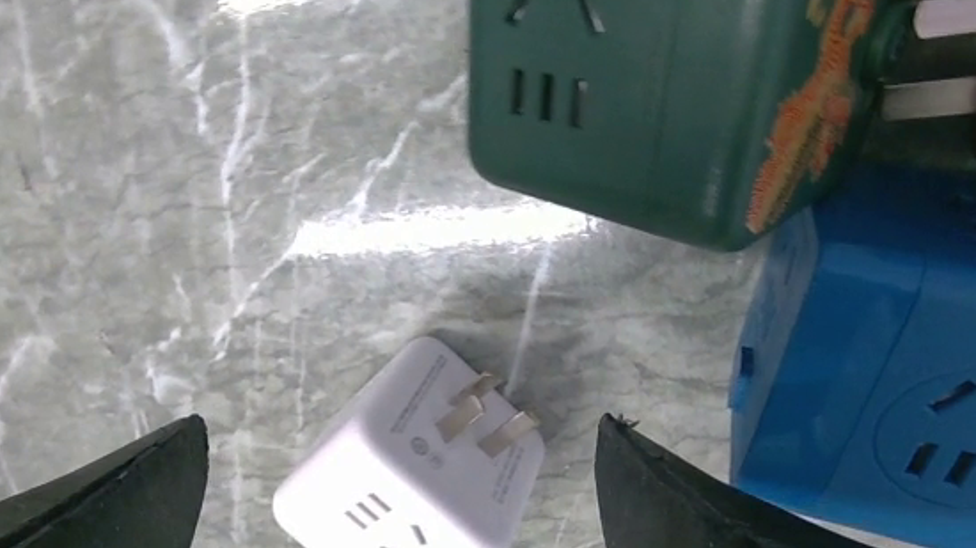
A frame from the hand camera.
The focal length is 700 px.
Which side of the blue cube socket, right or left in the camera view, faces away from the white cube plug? right
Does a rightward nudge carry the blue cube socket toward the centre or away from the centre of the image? away from the centre
